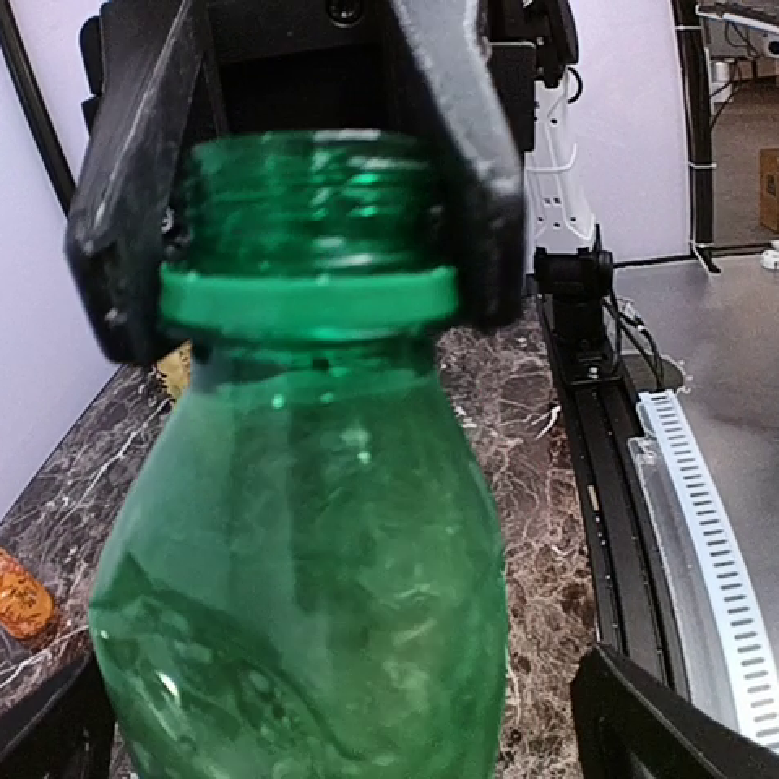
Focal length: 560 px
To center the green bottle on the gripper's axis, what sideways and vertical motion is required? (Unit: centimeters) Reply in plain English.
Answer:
Translate 0.6 centimeters left and 4.7 centimeters up.
